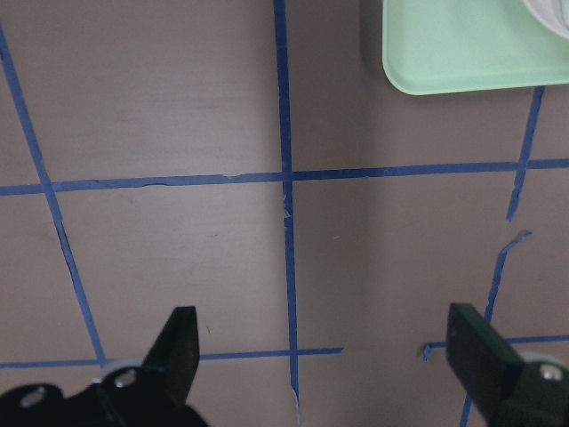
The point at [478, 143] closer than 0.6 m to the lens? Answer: yes
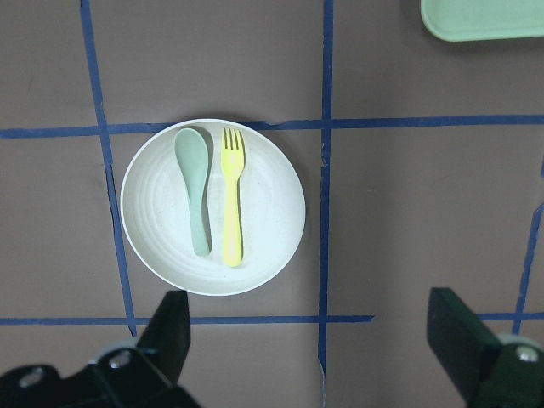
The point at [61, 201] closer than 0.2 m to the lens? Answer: no
